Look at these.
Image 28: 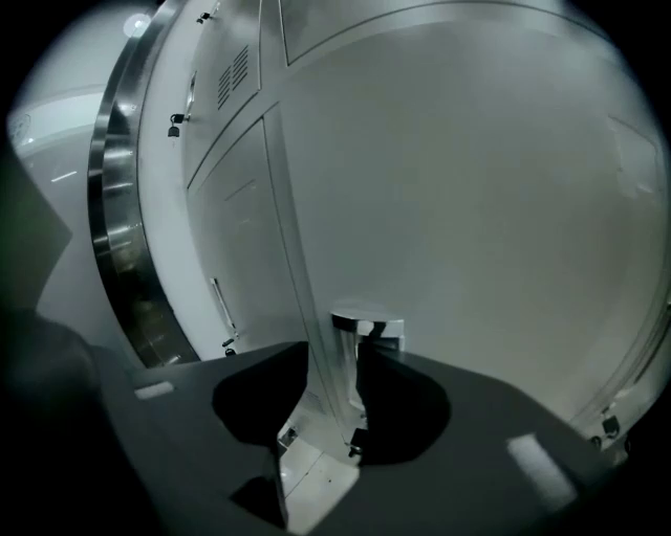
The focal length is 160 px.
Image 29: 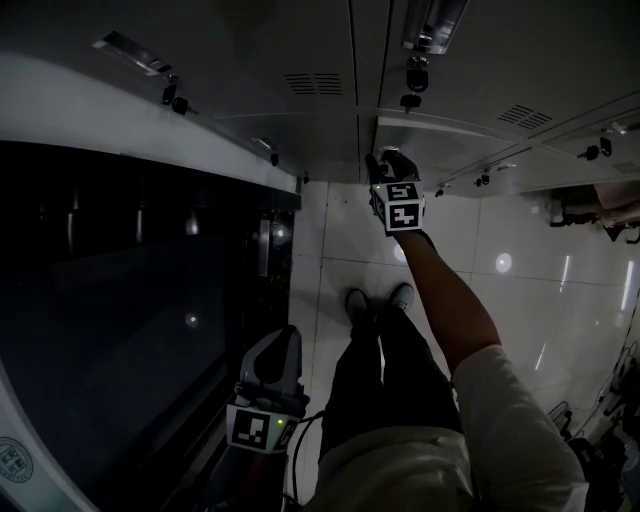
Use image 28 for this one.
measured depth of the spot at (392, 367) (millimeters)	57
